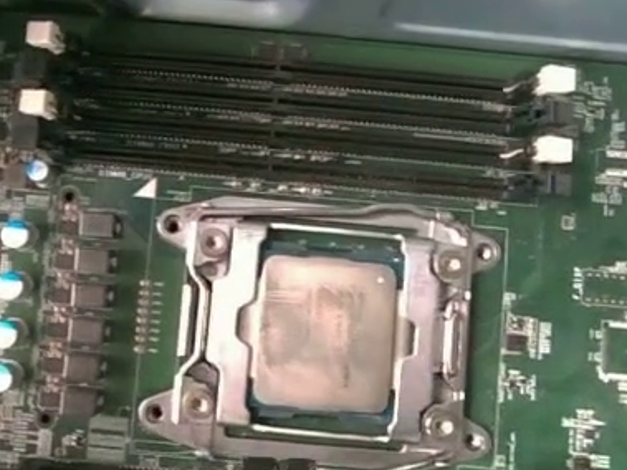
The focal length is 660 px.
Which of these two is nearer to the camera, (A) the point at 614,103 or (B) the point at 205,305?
(B) the point at 205,305

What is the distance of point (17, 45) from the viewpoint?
192 mm

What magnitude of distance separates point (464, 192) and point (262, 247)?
6.3 centimetres

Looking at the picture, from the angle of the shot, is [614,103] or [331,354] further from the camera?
[614,103]

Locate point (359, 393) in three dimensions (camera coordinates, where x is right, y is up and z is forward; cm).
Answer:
(1.3, -4.5, 18.9)

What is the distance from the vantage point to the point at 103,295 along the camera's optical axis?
0.18 m

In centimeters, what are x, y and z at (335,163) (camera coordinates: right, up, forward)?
(0.6, 2.2, 19.9)

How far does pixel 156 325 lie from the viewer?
0.19 meters

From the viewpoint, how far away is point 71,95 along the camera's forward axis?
18.7 cm

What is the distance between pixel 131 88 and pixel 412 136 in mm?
86

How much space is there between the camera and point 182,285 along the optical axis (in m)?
0.19

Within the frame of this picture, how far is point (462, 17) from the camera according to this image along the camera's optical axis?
0.635ft

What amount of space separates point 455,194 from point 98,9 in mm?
122

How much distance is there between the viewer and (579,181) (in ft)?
0.69

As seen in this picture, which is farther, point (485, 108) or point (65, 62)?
point (485, 108)

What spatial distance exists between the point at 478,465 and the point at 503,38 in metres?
0.13

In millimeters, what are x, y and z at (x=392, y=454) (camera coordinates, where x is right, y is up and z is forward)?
(23, -63, 193)

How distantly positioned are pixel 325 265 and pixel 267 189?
0.03 m

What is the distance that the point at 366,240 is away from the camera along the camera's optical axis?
0.20 metres

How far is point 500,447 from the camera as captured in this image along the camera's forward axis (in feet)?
0.66

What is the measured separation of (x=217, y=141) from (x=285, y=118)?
0.072 ft
